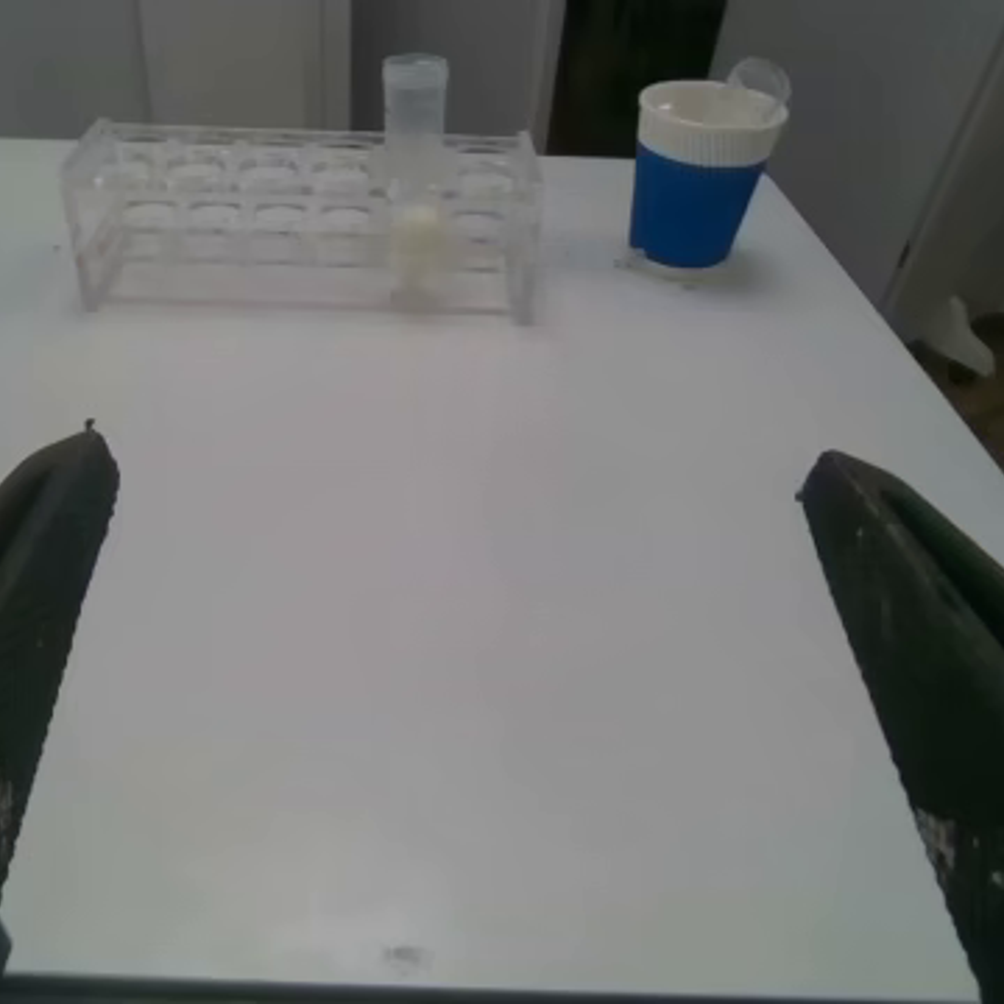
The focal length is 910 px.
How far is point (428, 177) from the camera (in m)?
0.46
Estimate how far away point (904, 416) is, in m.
0.42
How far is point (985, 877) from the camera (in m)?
0.08
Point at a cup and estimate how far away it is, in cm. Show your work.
Position in the image: (709, 121)
Edges: (702, 269), (715, 82)
Size in the image = √((715 − 702)² + (269 − 82)²) = 187 px
Actual size ≈ 10.2 cm
Distance from the camera = focal length × actual size / size in the image = 910 × 10.2 / 187 = 49.6 cm
